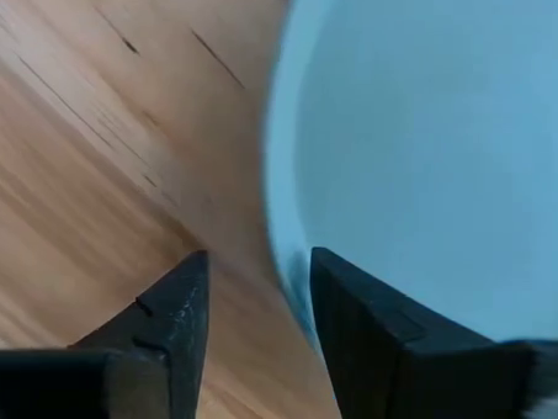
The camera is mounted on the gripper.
Teleop question: on the wrist feed, do I drive up or down to aim at the off-white plate at <436, 147>? Looks like up.
Forward gap along the gripper's pointing direction between gripper tips and the off-white plate at <436, 147>? 1.5 cm in the pointing direction.
Which way should I jog the tool to line it up with the off-white plate at <436, 147>, left or right? Easy: right.
